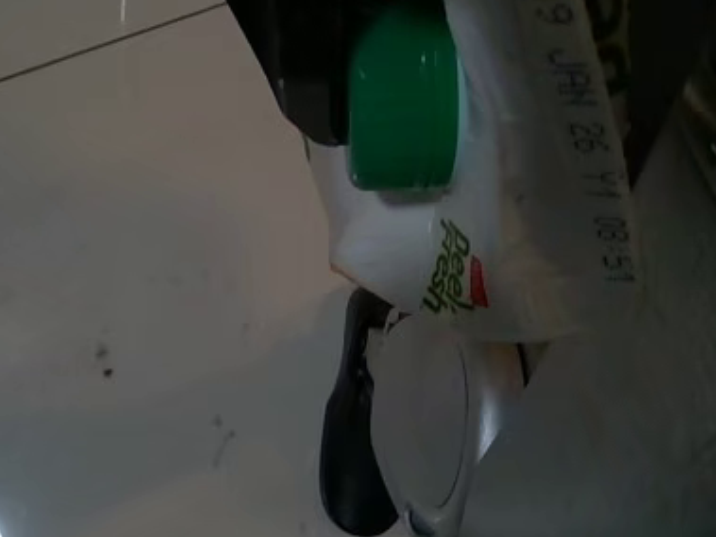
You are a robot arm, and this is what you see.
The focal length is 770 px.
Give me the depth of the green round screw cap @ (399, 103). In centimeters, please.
8
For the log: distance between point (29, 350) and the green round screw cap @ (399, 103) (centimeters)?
57
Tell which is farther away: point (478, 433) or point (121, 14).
point (121, 14)
